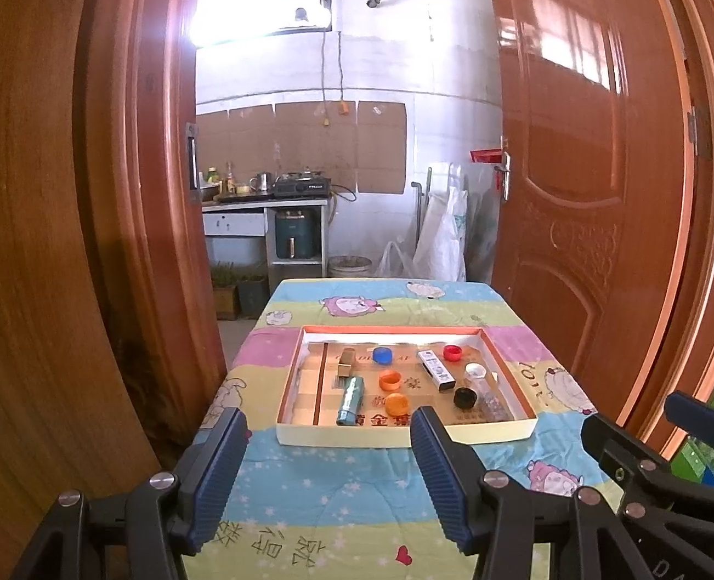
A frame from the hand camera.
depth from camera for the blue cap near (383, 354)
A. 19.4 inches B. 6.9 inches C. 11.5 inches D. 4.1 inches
A
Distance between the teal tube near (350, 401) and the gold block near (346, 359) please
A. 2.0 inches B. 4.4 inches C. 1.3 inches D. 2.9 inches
D
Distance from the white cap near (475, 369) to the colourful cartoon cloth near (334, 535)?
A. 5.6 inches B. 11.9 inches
B
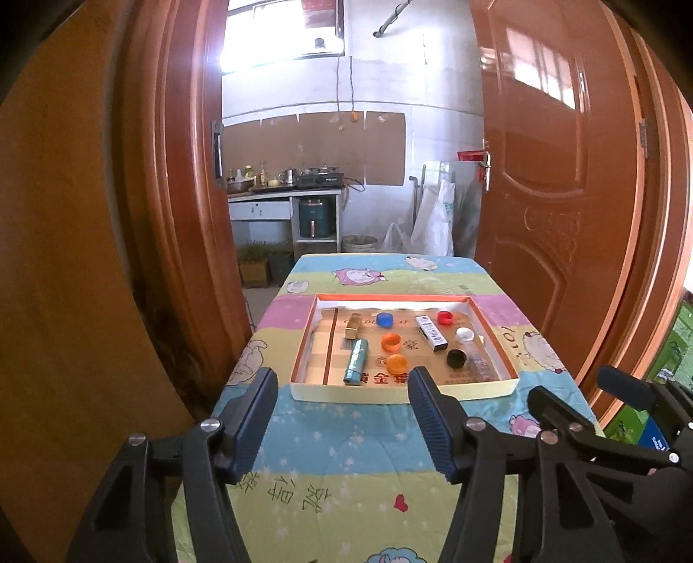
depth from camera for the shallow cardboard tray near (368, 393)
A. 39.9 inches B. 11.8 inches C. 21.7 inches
B
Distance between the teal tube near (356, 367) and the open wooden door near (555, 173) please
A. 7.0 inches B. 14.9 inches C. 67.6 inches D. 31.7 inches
D
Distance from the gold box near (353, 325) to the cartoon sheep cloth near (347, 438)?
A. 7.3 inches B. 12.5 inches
A
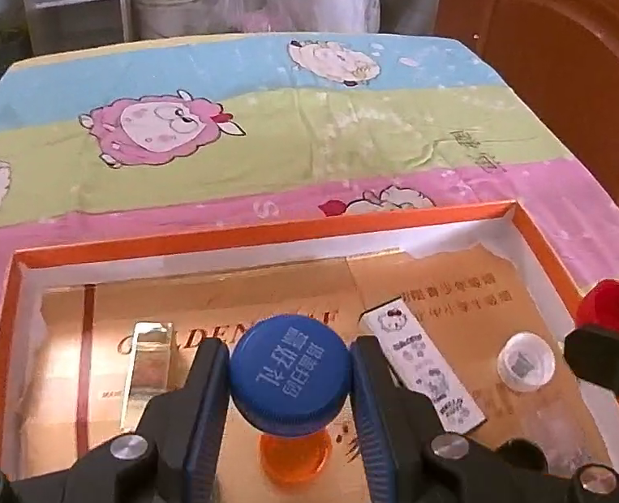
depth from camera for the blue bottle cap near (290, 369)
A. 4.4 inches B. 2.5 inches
A
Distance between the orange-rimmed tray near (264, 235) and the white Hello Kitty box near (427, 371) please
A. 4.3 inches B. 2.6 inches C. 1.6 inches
A
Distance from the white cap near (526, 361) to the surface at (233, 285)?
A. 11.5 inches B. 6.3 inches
B
